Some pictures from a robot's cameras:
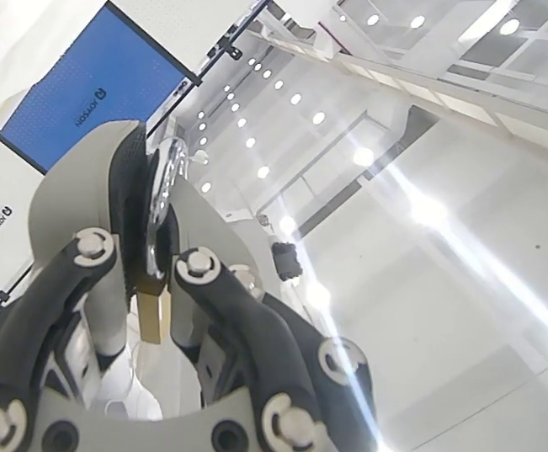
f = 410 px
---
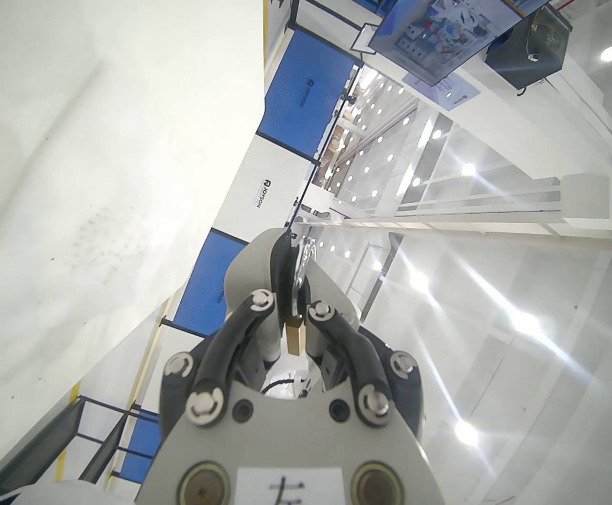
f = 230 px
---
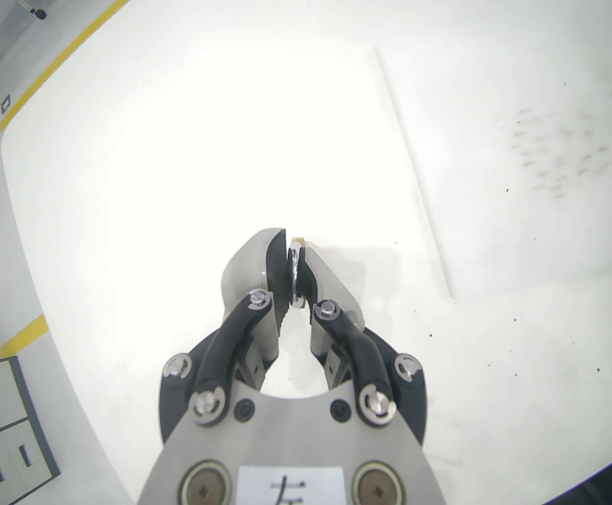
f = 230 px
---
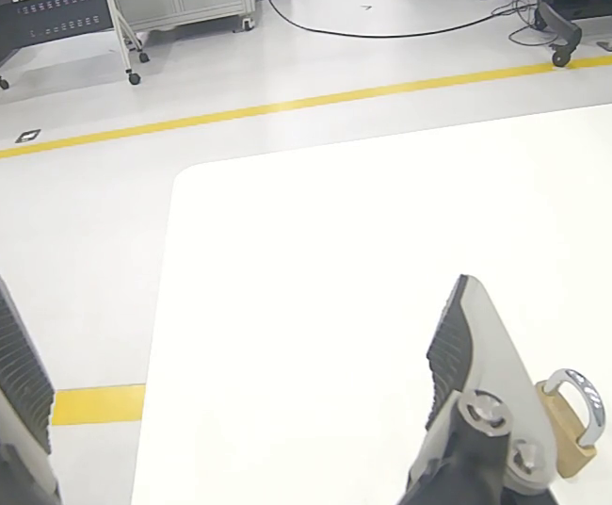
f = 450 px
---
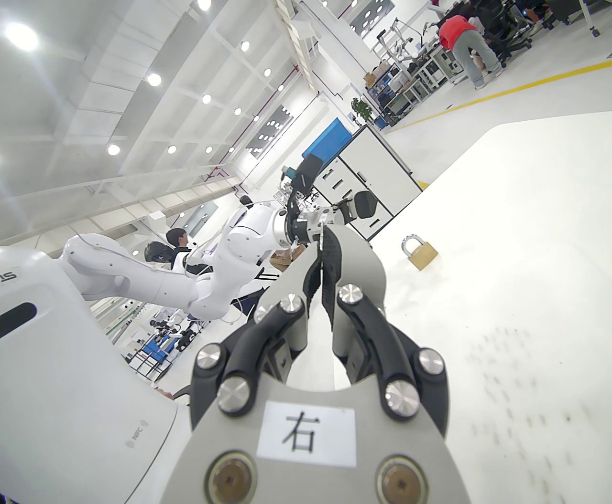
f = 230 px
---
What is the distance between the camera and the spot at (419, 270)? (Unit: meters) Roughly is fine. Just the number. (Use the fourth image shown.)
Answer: 0.4
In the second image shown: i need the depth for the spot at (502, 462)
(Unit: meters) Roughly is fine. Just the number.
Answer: 5.1
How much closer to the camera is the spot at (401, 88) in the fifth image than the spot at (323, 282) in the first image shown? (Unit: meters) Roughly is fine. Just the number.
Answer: 3.9
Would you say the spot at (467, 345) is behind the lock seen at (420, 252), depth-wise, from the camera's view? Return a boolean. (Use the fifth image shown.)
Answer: False
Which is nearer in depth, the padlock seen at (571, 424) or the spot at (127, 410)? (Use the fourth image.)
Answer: padlock seen at (571, 424)
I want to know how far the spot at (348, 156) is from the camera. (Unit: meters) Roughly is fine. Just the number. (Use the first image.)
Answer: 9.9
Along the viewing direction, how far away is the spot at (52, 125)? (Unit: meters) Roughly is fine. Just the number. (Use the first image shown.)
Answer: 3.1
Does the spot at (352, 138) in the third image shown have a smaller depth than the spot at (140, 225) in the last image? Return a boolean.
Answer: True
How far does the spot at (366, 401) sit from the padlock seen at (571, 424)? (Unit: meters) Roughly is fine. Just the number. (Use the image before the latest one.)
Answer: 0.1
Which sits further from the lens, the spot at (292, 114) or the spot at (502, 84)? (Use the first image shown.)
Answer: spot at (292, 114)
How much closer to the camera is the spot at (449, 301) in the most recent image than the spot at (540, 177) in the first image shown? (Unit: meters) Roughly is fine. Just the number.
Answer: 7.9
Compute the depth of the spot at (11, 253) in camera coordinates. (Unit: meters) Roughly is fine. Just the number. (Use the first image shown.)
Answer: 3.8
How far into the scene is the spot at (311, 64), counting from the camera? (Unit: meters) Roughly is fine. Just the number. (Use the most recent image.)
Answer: 6.0
